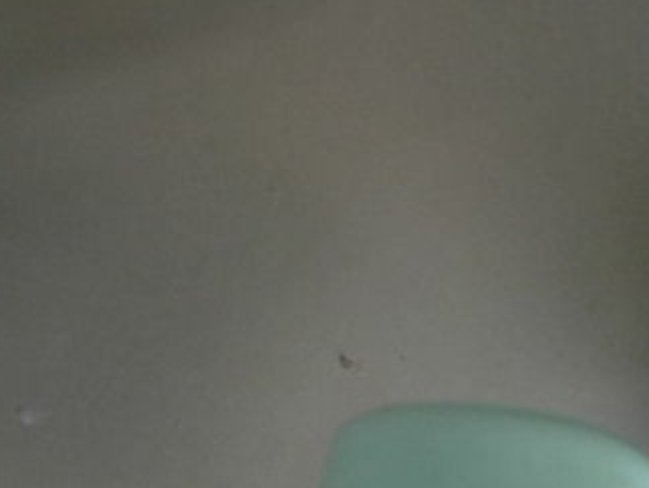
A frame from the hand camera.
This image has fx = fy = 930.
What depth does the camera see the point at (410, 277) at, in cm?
25.8 centimetres

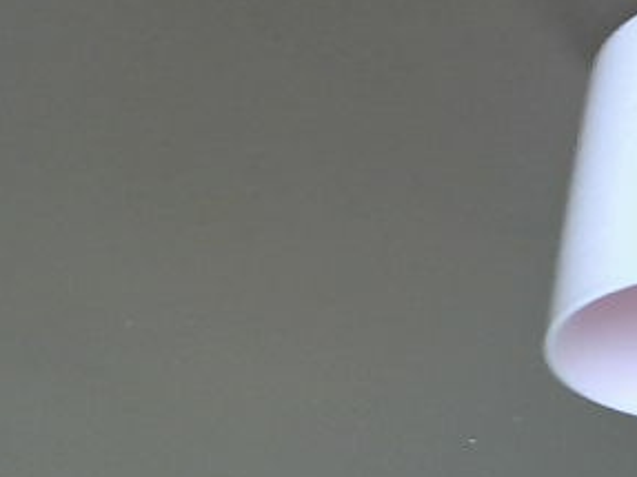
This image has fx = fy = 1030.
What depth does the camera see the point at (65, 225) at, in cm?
39.1 centimetres

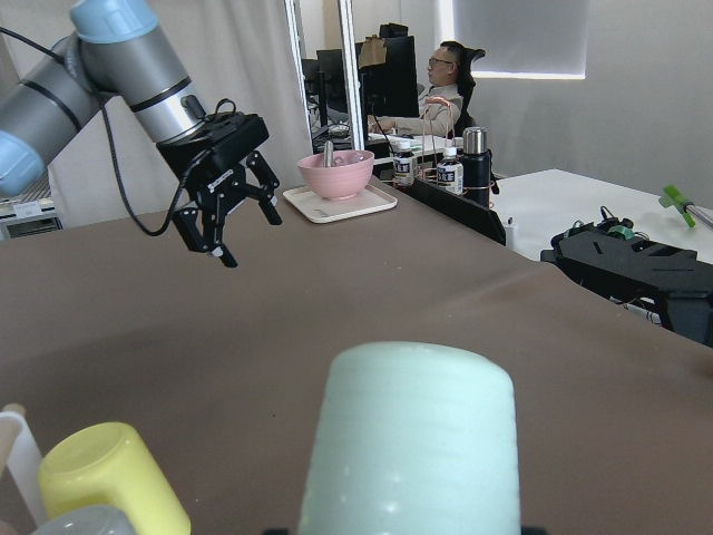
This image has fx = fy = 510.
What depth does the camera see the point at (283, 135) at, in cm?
198.1 centimetres

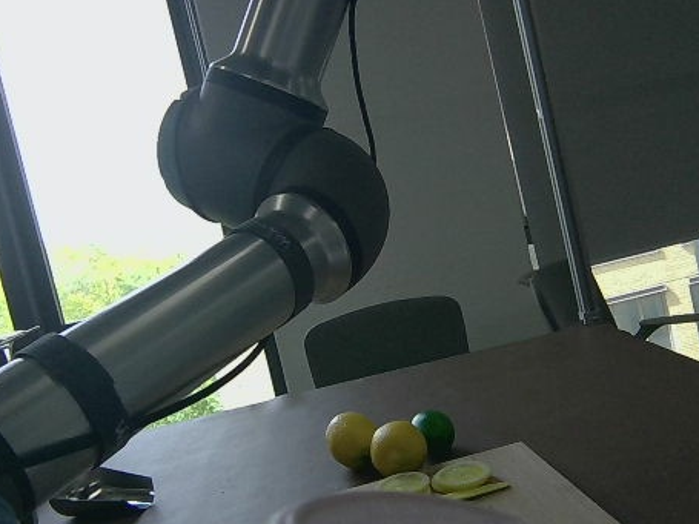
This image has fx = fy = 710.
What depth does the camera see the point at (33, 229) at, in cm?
262.3 centimetres

